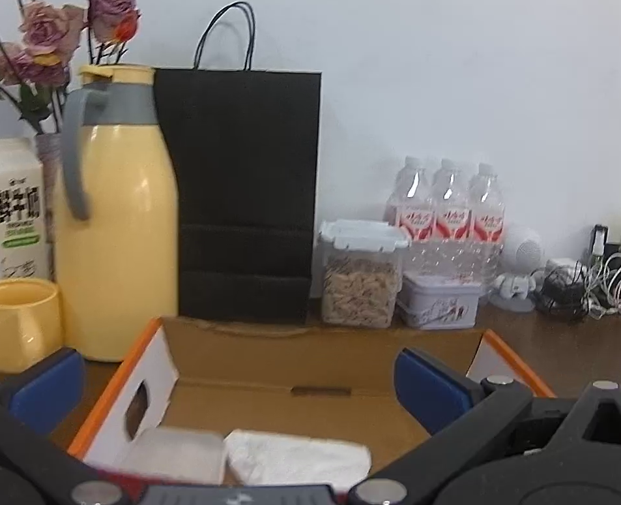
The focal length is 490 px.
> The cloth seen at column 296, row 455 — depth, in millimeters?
The cloth seen at column 296, row 455 sits about 353 mm away.
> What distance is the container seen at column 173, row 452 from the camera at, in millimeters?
I'd estimate 295 mm.
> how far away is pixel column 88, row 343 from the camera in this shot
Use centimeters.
It's roughly 47.3 cm from the lens.
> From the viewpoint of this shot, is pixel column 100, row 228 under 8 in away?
no
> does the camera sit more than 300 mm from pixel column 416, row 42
yes
